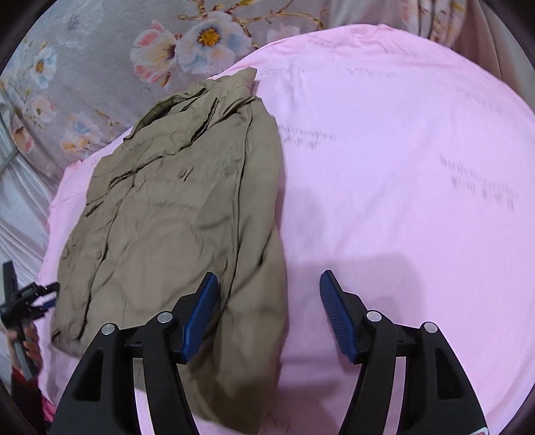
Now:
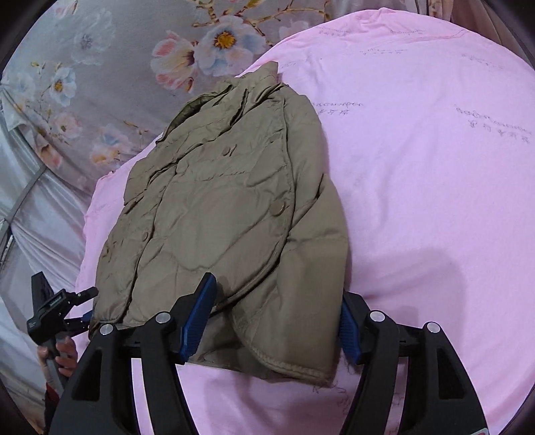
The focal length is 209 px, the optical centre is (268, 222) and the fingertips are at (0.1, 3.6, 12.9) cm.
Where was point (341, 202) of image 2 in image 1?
[286, 269]
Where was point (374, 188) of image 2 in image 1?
[324, 256]
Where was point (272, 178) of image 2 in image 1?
[218, 226]
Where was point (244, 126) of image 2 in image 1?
[204, 146]
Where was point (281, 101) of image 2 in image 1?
[247, 120]
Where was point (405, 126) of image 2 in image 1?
[377, 175]
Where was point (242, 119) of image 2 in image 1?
[205, 135]
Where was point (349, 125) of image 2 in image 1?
[314, 163]
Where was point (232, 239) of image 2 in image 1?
[174, 291]
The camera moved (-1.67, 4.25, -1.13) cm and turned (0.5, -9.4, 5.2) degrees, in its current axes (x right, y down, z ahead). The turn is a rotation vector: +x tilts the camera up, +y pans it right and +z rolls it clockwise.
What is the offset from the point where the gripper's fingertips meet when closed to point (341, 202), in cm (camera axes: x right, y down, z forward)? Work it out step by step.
Same point in image 1: (286, 269)
Lens distortion: small
With the camera's turn undone = (286, 269) rotated by (-0.5, 9.4, -5.2) degrees = (326, 269)
Disparity in y = 269 - 202 = 67 px
Pixels from centre = 269 - 222 = 47 px
Depth = (focal length · move down - pixels from centre · move ahead) / disparity = (209 · 4.25 - 47 · (-1.13)) / 67 = (888.25 - (-53.11)) / 67 = 941.36 / 67 = 14.1 cm
Right of the camera ≈ 5.2 cm
Down from the camera ≈ -1.4 cm
From the fingertips = (right, down, depth) - fingertips = (5.2, -1.4, 14.1) - (0.1, 3.6, 12.9) = (5.1, -5.0, 1.2) cm
Would the fingertips close on that exact spot? no
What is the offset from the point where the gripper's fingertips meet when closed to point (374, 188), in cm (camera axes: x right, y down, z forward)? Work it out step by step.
Same point in image 1: (324, 256)
Lens distortion: large, but it mostly cancels out here
With the camera's turn undone = (324, 256) rotated by (-0.5, 9.4, -5.2) degrees = (366, 253)
Disparity in y = 253 - 188 = 65 px
Pixels from centre = 253 - 222 = 31 px
Depth = (focal length · move down - pixels from centre · move ahead) / disparity = (209 · 4.25 - 31 · (-1.13)) / 65 = (888.25 - (-35.03)) / 65 = 923.28 / 65 = 14.2 cm
Right of the camera ≈ 8.1 cm
Down from the camera ≈ -2.6 cm
From the fingertips = (right, down, depth) - fingertips = (8.1, -2.6, 14.2) - (0.1, 3.6, 12.9) = (8.0, -6.2, 1.3) cm
Would the fingertips close on that exact spot? no
